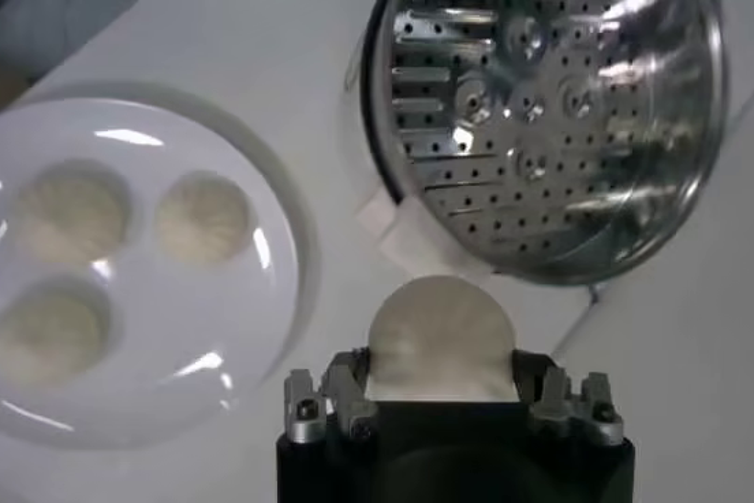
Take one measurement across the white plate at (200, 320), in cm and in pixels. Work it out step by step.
Physical size ≈ 33.3 cm
Opposite edges: (137, 104), (137, 444)
Apparent size = 444 - 104 = 340 px
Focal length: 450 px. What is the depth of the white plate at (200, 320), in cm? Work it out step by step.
Depth = focal length * physical size / apparent size = 450 * 33.3 / 340 = 44.1 cm
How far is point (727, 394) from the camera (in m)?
0.587
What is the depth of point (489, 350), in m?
0.222
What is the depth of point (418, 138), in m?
0.369
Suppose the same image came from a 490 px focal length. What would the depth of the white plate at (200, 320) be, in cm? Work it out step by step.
Depth = focal length * physical size / apparent size = 490 * 33.3 / 340 = 48.0 cm
